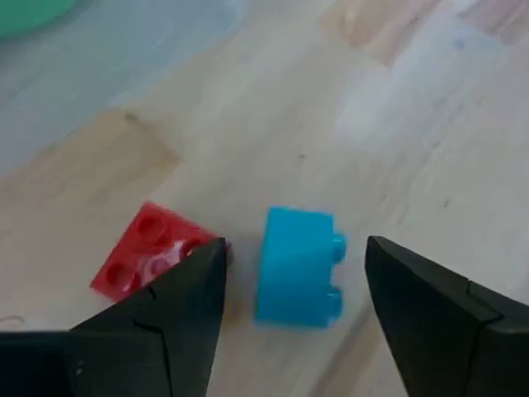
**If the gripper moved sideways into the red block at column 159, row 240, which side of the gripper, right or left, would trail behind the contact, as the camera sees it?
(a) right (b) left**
(a) right

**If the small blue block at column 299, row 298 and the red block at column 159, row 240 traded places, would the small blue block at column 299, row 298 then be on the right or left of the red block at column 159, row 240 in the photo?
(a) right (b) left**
(b) left

